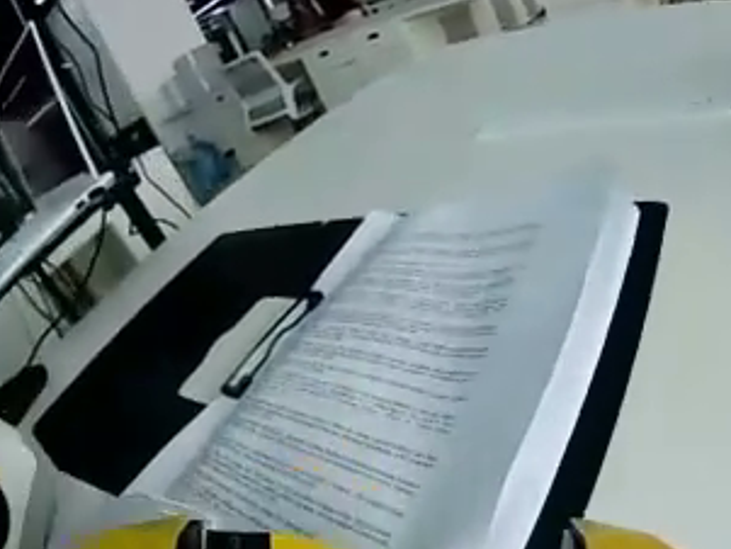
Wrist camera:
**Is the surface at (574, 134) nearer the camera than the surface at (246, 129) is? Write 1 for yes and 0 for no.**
1

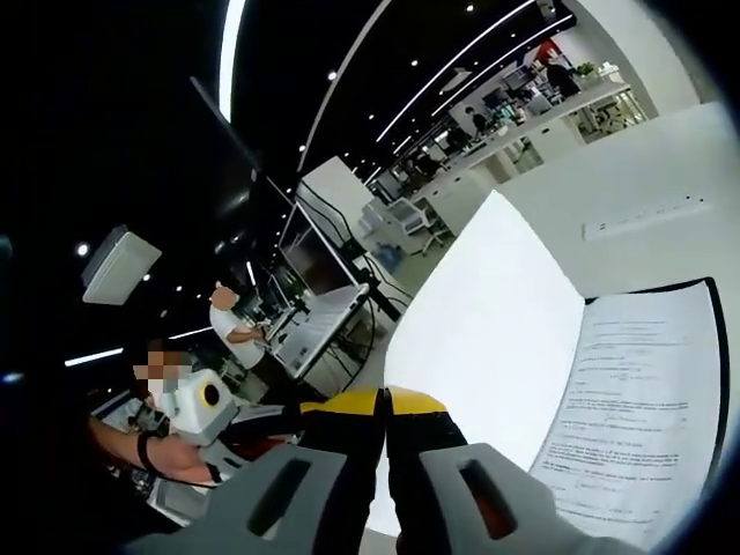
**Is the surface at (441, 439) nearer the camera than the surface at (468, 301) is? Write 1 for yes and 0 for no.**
1

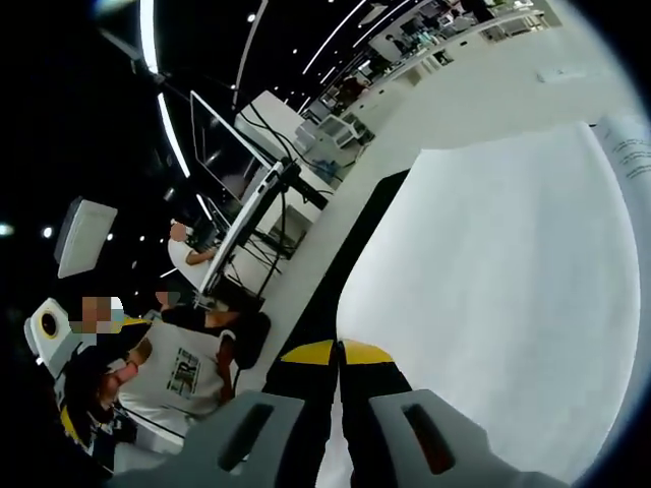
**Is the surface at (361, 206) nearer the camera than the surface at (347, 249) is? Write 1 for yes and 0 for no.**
0

